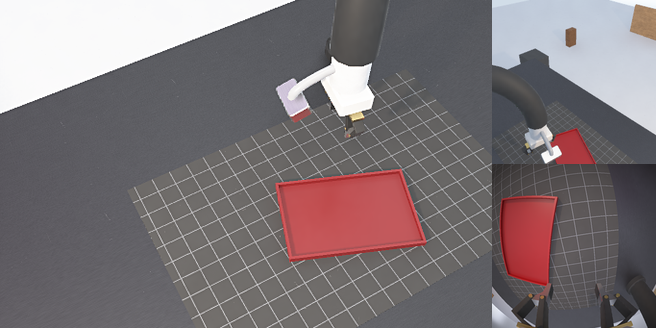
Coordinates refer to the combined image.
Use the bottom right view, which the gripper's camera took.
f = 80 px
Measured only along the gripper's pointing direction, how far away from the fingertips is the tray at column 527, row 236?
=> Estimated 92 millimetres.
Operator check: the tray at column 527, row 236 left or right of TCP?
=> Going by the photo, left.
Where does the tray at column 527, row 236 lie vertically with respect to the gripper's line of approach, according to the wrist camera?
=> You need 52 millimetres up.
